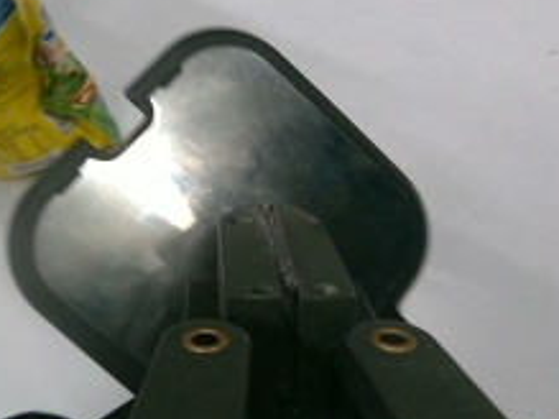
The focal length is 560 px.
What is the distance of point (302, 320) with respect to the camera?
81 mm

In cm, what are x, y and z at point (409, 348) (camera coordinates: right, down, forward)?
(1.6, 1.8, 7.2)

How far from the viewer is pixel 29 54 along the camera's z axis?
0.24 metres

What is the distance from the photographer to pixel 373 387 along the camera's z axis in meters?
0.07

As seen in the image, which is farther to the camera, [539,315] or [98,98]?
[98,98]

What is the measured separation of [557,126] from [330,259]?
19.3 cm

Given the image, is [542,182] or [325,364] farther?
[542,182]

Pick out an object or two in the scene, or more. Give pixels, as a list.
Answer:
- shiny lid (218,198)

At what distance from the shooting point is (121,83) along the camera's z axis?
328 mm

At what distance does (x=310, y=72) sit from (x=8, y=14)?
0.492 feet

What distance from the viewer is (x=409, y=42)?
29.4cm

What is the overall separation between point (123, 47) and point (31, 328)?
188 millimetres

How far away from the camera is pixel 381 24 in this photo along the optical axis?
307mm

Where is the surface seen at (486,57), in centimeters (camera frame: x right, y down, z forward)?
(9.8, -7.2, 27.8)

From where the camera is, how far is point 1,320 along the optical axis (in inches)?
9.94

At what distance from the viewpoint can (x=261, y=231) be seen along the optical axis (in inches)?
4.50

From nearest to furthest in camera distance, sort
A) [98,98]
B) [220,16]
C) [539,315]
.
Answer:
1. [539,315]
2. [98,98]
3. [220,16]

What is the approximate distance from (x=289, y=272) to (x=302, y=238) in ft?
0.06
